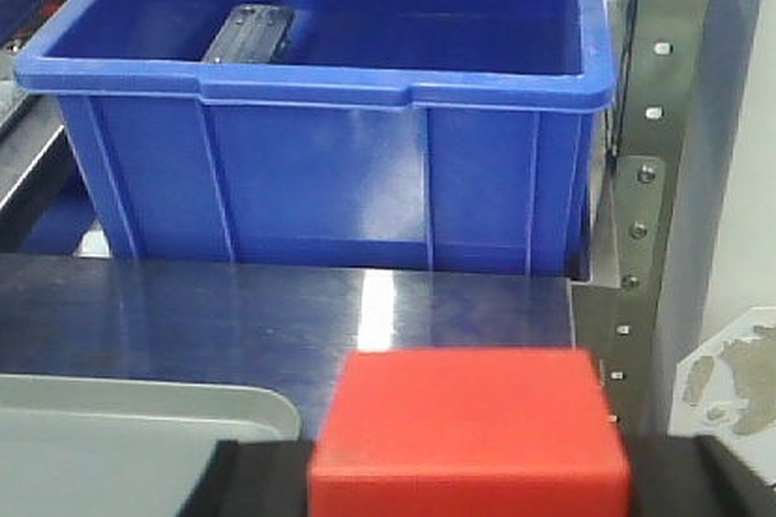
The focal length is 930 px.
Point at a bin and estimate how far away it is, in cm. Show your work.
Pixel: (413, 130)
Opposite edges: (31, 38), (612, 63)
Span in pixels = sqrt((612 - 31)^2 + (63 - 38)^2) = 582 px
True span ≈ 34.6 cm
Distance from the camera = focal length * true span / span in pixels = 930 * 34.6 / 582 = 55.3 cm
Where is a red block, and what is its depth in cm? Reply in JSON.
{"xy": [471, 467], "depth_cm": 9.0}
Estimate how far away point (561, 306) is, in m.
0.572
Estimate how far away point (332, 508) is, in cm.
9.1
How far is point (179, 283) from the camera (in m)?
0.592
